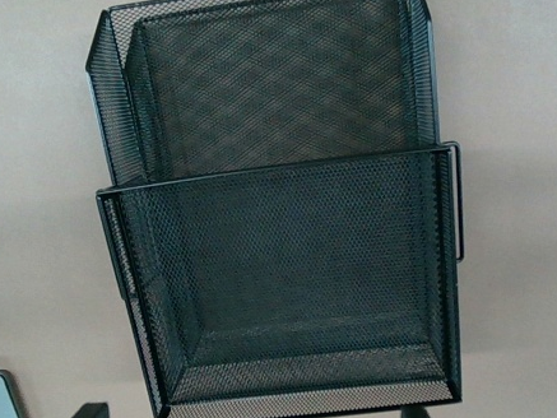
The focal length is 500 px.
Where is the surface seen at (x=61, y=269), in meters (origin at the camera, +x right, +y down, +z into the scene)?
(-0.232, 0.065, 0.530)

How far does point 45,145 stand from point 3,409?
31.5 centimetres

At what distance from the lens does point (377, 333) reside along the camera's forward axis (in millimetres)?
498

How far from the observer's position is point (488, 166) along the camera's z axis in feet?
1.570

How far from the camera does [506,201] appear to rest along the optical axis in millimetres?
484

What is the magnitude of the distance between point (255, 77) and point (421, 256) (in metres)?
0.232

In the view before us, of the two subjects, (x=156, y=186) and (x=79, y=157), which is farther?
(x=79, y=157)

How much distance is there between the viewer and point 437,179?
354 mm

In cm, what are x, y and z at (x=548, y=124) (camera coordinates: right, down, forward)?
(25.8, -8.1, 46.6)

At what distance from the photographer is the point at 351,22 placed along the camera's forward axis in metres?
0.459

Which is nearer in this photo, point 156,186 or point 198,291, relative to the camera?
point 156,186

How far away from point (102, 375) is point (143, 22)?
0.380 m

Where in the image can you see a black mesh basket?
[278,277]

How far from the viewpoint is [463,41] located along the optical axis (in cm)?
45.7

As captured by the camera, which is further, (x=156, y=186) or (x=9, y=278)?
(x=9, y=278)

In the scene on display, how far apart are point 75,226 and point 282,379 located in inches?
10.63

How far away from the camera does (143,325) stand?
0.386 m

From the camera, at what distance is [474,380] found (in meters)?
0.529
